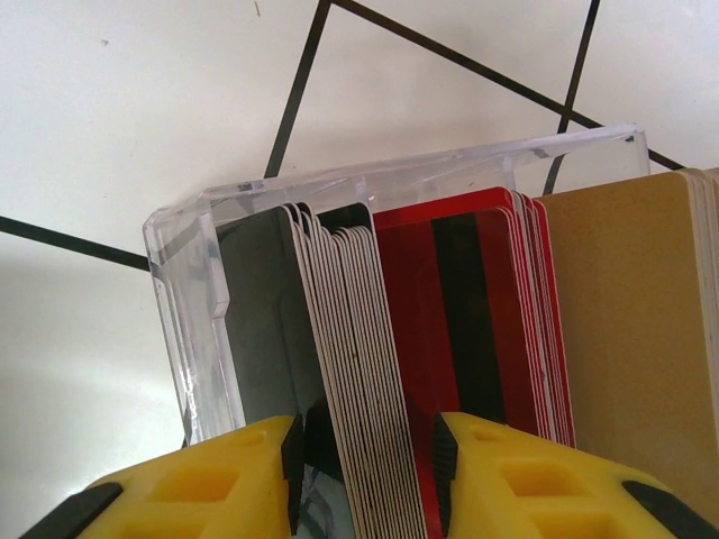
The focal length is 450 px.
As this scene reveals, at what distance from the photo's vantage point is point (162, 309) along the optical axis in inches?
5.16

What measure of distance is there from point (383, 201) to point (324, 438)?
9.0 centimetres

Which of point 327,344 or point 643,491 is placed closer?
point 643,491

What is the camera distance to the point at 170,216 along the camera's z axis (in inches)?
5.17

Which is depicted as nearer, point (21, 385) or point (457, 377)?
point (457, 377)

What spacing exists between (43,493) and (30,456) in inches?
0.44

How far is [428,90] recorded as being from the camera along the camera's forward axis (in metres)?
0.154

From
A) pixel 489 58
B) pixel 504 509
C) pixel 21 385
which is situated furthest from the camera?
pixel 489 58

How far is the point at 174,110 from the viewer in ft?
0.429

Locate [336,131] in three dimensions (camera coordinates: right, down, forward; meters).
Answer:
(-0.007, -0.047, 0.145)

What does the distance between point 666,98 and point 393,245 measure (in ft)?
0.543

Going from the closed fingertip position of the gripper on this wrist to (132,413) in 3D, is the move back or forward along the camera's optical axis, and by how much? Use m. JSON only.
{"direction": "forward", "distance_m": 0.036}

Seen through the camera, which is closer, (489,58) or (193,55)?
(193,55)

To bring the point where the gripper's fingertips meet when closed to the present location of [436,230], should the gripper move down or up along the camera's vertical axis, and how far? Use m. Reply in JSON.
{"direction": "up", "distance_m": 0.044}

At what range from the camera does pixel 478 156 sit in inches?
6.28

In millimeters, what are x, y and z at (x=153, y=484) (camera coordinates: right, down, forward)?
(-30, 31, 64)

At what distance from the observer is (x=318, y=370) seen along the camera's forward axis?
3.16 inches

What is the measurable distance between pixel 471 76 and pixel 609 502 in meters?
0.143

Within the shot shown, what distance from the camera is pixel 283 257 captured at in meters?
0.083

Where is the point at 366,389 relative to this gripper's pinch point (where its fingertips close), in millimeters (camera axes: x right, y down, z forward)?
(-1, -13, -9)

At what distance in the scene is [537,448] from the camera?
7.2 centimetres

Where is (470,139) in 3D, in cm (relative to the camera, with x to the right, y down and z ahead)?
(4.0, -4.8, 15.9)

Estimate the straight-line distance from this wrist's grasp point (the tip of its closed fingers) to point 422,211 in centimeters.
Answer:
4.9

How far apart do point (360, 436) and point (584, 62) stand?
171 mm

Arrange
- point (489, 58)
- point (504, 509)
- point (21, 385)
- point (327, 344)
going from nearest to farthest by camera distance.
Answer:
point (504, 509) < point (327, 344) < point (21, 385) < point (489, 58)

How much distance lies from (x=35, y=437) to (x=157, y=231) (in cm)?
6.6

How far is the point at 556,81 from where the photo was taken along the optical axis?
170 millimetres
